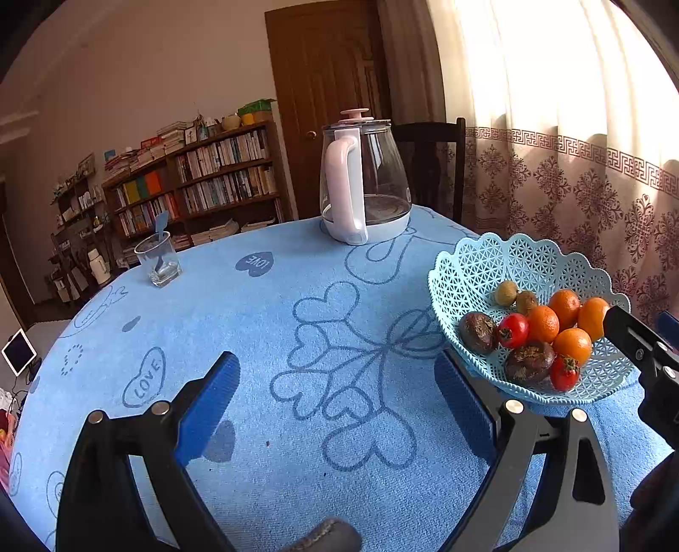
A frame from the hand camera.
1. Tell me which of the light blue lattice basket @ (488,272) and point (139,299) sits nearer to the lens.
the light blue lattice basket @ (488,272)
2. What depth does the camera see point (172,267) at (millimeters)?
387 mm
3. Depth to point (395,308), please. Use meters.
0.261 m
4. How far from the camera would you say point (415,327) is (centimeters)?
23.5 cm
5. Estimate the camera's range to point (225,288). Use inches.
13.2 in
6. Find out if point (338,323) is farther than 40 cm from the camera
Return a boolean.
false
